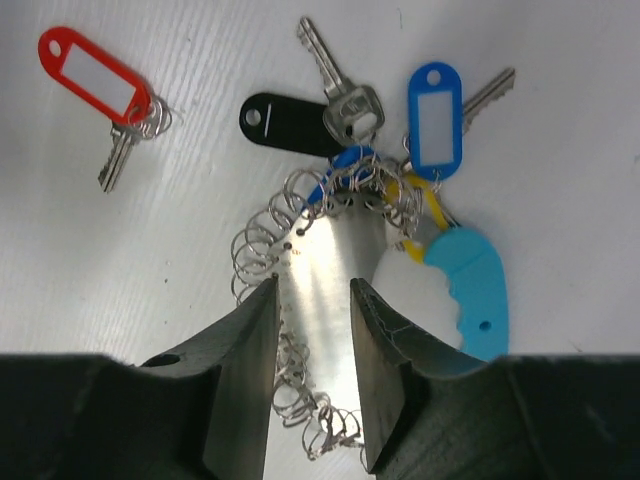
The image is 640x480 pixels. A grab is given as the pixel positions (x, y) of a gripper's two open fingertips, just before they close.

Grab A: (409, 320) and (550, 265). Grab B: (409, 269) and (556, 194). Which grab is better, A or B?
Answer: A

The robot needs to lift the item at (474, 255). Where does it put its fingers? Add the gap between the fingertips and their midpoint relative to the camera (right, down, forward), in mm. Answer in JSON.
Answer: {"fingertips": [[438, 221], [496, 353]], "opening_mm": 90, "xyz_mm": [78, 27, 201]}

